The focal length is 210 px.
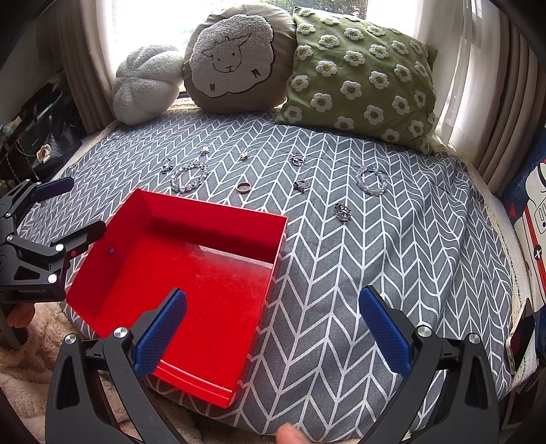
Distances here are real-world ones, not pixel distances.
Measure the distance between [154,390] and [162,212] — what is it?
22.0 centimetres

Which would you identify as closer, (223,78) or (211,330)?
(211,330)

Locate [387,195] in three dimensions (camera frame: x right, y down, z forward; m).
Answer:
(0.186, -0.051, 0.300)

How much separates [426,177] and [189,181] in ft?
1.43

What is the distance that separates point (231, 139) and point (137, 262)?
0.31 metres

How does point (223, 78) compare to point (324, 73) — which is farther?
point (223, 78)

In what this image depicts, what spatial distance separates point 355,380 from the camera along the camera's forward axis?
0.15 meters

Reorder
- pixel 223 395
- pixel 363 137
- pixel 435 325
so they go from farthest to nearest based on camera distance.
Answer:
pixel 363 137
pixel 435 325
pixel 223 395

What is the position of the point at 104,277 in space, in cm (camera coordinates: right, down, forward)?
(-20.3, 6.1, 19.2)

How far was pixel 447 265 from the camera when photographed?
202 mm

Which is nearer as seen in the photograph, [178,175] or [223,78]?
[178,175]

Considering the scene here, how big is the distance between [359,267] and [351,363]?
10.8 centimetres

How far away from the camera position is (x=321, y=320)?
18.9 cm

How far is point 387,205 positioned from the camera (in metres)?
0.29

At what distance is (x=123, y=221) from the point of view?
0.712 feet

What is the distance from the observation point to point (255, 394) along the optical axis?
0.14m

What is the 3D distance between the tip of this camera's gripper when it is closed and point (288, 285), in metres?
0.09

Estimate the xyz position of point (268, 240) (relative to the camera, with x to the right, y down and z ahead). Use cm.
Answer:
(-0.3, 1.4, 23.3)

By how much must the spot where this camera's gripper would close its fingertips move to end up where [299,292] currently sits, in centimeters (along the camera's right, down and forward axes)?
(2.7, 3.1, 8.0)

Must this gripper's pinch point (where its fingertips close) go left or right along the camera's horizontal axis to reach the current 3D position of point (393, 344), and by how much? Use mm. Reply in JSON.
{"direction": "right", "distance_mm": 50}

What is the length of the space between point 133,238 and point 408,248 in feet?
1.22

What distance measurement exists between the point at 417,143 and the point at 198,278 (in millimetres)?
521

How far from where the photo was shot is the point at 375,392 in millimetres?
135

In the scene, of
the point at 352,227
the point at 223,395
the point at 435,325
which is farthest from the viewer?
the point at 352,227

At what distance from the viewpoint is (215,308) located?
0.646 ft

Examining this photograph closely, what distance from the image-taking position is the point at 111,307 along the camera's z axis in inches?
7.36

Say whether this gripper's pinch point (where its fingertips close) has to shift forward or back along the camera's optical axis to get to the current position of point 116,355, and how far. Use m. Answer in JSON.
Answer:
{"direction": "back", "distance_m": 0.079}
